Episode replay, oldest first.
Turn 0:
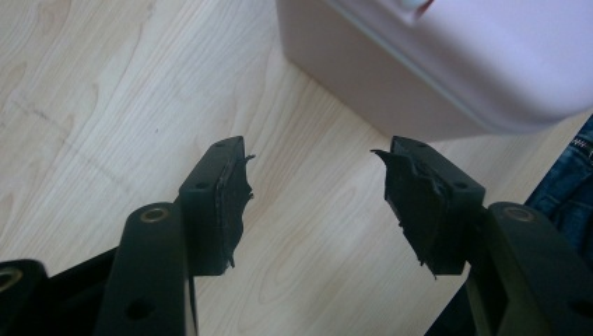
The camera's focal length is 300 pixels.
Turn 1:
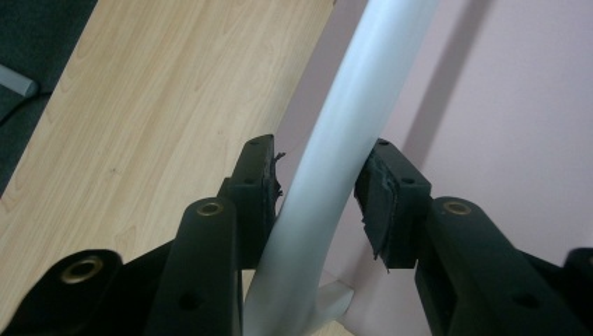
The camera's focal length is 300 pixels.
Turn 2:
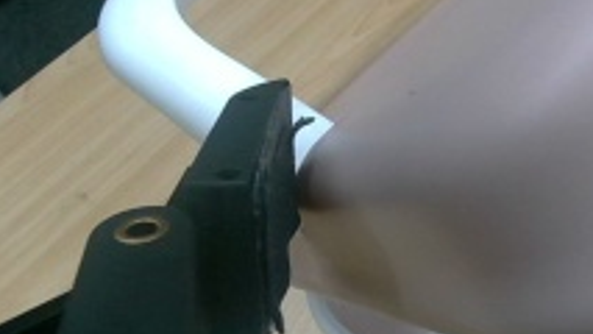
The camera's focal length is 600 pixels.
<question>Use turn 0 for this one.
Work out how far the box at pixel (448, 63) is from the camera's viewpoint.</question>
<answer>Maybe 124 mm.</answer>
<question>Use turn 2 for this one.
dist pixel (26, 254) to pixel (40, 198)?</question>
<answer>I get 39 mm.</answer>
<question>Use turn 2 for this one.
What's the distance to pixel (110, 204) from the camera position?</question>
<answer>That's 388 mm.</answer>
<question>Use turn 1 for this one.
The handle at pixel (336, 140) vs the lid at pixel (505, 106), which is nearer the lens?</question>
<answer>The handle, by the look of it.</answer>
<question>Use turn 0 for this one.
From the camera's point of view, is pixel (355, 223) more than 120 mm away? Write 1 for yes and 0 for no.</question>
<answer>1</answer>
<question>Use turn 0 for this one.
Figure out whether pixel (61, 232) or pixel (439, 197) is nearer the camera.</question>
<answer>The nearer one is pixel (439, 197).</answer>
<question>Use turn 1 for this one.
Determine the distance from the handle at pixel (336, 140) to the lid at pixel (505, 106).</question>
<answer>I get 171 mm.</answer>
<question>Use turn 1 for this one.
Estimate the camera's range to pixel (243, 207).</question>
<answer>That's 84 mm.</answer>
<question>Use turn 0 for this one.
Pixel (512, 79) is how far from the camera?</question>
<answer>120 mm or so.</answer>
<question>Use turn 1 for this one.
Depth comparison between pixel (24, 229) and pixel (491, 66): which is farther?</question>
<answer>Pixel (24, 229) sits farther back.</answer>
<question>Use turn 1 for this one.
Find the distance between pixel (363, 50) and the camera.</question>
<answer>About 87 mm.</answer>
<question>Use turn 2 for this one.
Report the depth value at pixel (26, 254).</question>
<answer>Pixel (26, 254) sits about 383 mm away.</answer>
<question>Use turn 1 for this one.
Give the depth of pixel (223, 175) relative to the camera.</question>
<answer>Estimated at 337 mm.</answer>
